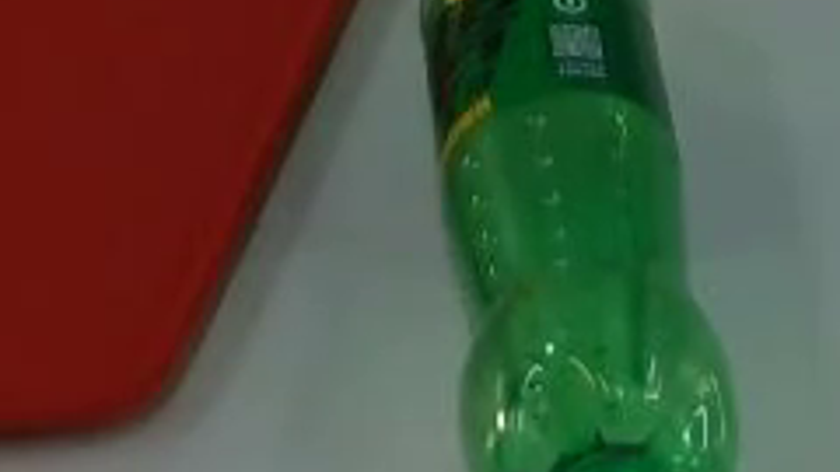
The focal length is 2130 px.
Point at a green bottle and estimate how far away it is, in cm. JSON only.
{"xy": [600, 407], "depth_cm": 45.8}
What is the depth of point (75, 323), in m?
0.53
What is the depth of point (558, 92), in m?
0.50
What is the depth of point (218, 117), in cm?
58.1
